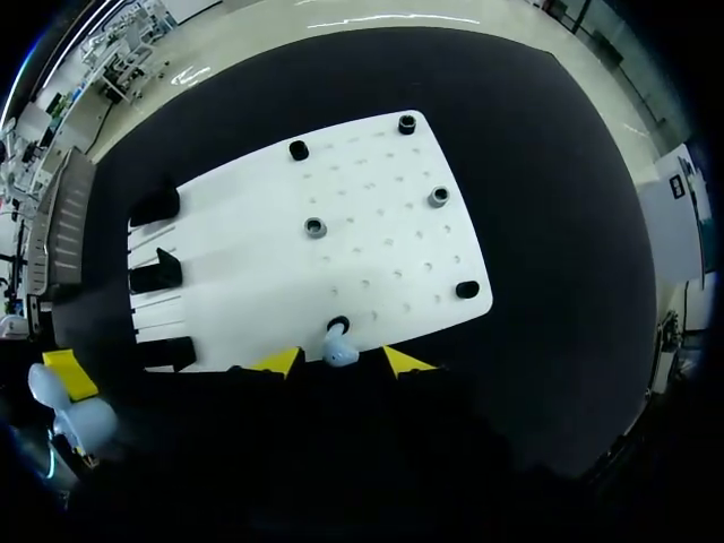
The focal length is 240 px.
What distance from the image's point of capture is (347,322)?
5.43 inches

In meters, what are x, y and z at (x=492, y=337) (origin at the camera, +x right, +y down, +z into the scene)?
(0.098, 0.050, 0.136)

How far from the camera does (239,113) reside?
0.179 metres

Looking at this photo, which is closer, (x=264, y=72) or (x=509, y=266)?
(x=509, y=266)

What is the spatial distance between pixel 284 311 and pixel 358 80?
0.679 feet

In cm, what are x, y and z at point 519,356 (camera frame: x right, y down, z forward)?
(12.5, 6.8, 13.2)

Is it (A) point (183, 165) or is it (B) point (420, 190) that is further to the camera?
(A) point (183, 165)

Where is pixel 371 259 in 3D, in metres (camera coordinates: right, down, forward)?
(0.014, -0.003, 0.145)

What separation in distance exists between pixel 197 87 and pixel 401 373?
368 millimetres

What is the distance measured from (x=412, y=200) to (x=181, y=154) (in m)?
0.225

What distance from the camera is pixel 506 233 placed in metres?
0.145

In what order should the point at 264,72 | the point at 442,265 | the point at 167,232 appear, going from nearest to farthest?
1. the point at 442,265
2. the point at 167,232
3. the point at 264,72

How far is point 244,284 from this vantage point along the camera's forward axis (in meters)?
0.150

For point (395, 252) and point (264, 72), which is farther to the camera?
point (264, 72)

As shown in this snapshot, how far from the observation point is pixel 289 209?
0.154m

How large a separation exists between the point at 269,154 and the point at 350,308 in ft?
0.418

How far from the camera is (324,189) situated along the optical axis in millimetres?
154

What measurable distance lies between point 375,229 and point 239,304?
103 millimetres

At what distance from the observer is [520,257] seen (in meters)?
0.142

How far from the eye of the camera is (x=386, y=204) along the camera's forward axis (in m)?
0.149

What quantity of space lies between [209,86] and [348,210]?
0.256 metres

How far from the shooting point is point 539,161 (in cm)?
15.0

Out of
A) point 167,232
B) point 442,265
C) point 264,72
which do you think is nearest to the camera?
point 442,265
